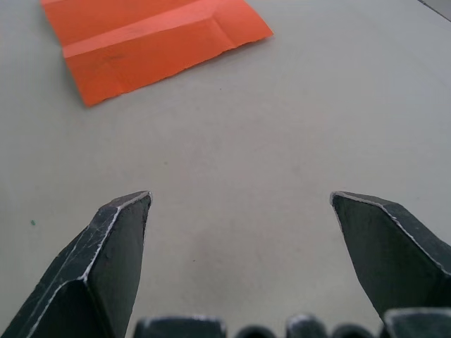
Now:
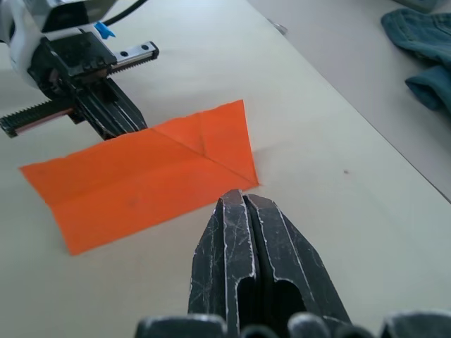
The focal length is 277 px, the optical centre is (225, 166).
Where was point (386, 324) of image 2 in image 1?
on the gripper
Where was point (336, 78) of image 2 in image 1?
out of view
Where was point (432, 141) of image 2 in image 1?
out of view
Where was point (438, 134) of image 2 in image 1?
out of view
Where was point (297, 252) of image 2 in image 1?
on the gripper
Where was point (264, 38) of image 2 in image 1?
out of view
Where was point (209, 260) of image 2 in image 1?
on the gripper
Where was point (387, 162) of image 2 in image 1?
out of view
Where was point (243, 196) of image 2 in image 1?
on the gripper
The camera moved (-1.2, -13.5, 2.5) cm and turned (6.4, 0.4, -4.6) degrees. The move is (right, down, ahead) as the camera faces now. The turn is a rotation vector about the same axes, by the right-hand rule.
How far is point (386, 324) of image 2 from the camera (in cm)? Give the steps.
Same point in image 1: it moves with the camera, so can't triangulate
Depth ≈ 4.5 cm
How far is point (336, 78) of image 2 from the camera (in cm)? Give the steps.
Same point in image 1: out of view, so can't triangulate
Depth ≈ 30.5 cm
